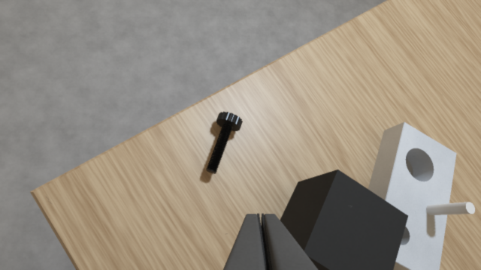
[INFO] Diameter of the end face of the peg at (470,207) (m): 0.008
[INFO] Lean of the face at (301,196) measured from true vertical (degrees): 0
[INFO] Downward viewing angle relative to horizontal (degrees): 67
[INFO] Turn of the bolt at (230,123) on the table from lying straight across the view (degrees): 72
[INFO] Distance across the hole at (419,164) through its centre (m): 0.028
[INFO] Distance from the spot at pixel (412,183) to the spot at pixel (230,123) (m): 0.152
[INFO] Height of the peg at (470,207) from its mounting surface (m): 0.031
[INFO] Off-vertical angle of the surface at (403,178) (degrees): 90
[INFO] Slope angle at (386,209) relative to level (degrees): 0
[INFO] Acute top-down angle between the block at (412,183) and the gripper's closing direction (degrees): 64
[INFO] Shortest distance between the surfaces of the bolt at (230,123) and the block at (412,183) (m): 0.121
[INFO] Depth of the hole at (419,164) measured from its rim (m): 0.021
